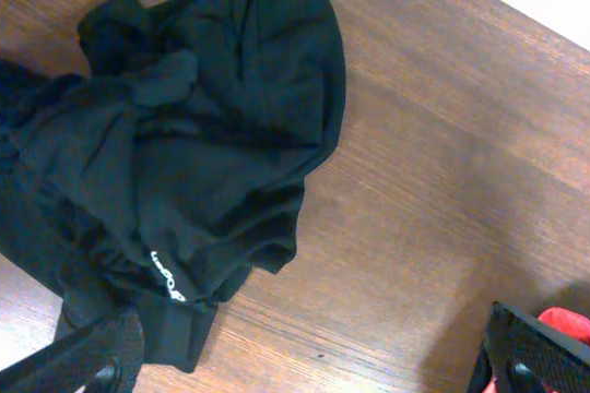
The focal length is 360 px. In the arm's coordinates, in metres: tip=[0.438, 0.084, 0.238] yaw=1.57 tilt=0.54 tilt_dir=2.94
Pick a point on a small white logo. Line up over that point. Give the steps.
Small white logo: pixel (176, 295)
Going straight down, the gripper lands at: (287, 254)
Gap right in the image: about -0.085 m
Gap up in the image: about -0.031 m
Image right, in the arm's axes = (cos(yaw), sin(yaw)) = (cos(1.57), sin(1.57)) = (0.001, 1.000)
Image up, in the arm's axes = (-sin(yaw), cos(yaw)) = (-1.000, 0.001)
Move = gap right * image right + gap up * image up = -0.085 * (0.001, 1.000) + (-0.031) * (-1.000, 0.001) = (0.031, -0.085) m
Goal = tip + move = (0.438, 0.084) + (0.031, -0.085) = (0.469, -0.001) m
Length of the move = sqrt(0.031^2 + (-0.085)^2) = 0.090 m
Already lined up (within 0.02 m)? 0.090 >= 0.02, so no
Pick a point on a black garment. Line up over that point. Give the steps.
Black garment: pixel (139, 164)
Going straight down, the gripper lands at: (287, 254)
Gap right in the image: about -0.101 m
Gap up in the image: about 0.064 m
Image right, in the arm's axes = (cos(yaw), sin(yaw)) = (cos(1.57), sin(1.57)) = (0.001, 1.000)
Image up, in the arm's axes = (-sin(yaw), cos(yaw)) = (-1.000, 0.001)
Move = gap right * image right + gap up * image up = -0.101 * (0.001, 1.000) + 0.064 * (-1.000, 0.001) = (-0.064, -0.101) m
Goal = tip + move = (0.438, 0.084) + (-0.064, -0.101) = (0.374, -0.017) m
Length of the move = sqrt((-0.064)^2 + (-0.101)^2) = 0.120 m
Already lined up (within 0.02 m)? 0.120 >= 0.02, so no
